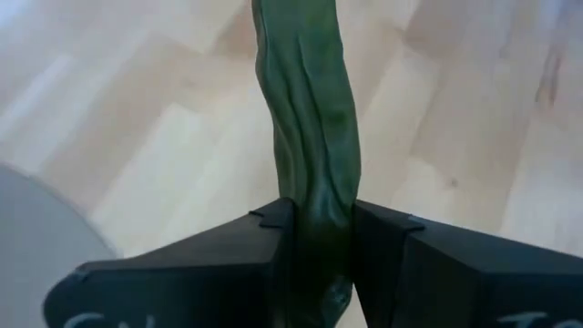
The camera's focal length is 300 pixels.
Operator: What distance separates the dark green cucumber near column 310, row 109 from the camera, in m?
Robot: 0.105
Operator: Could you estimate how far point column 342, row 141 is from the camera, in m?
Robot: 0.105
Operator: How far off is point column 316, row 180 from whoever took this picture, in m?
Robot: 0.105
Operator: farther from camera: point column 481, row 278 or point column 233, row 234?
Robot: point column 233, row 234
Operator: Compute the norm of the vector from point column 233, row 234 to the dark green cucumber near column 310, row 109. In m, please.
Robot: 0.057
